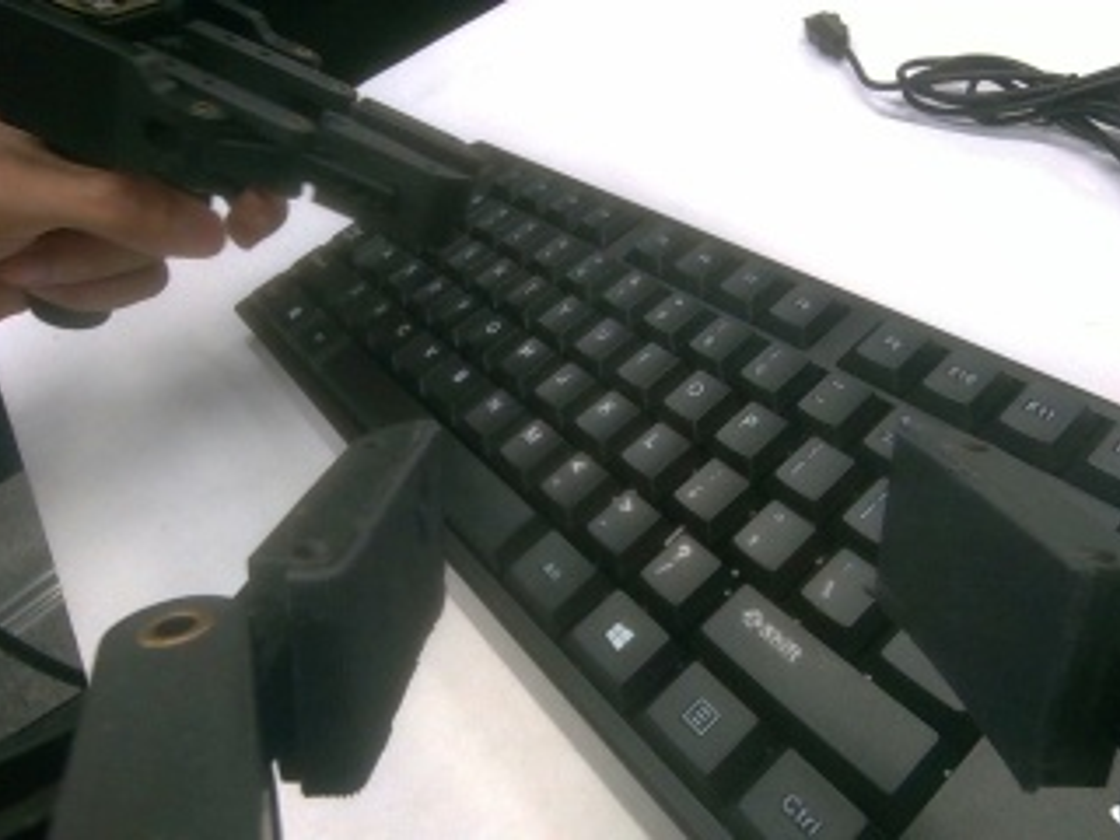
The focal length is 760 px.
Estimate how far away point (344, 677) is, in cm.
6.9
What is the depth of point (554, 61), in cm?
42.7
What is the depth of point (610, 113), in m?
0.365
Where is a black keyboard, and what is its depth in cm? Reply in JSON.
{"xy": [673, 393], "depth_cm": 19.8}
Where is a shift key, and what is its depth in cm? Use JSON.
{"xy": [859, 729], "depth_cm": 13.4}
